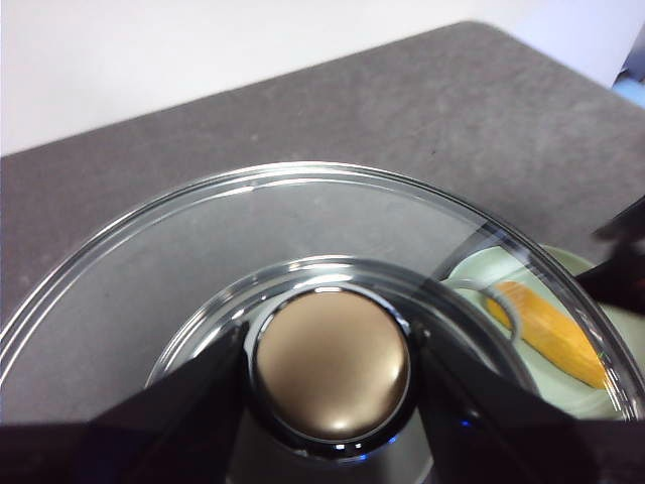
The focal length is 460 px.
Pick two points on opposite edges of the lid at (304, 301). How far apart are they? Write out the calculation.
Physical size ≈ 20.8 cm
Endpoints: (25, 301), (592, 301)
Apparent size = 592 − 25 = 567 px
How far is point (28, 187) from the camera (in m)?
0.571
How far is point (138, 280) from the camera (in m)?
0.447
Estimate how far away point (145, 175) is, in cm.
59.0
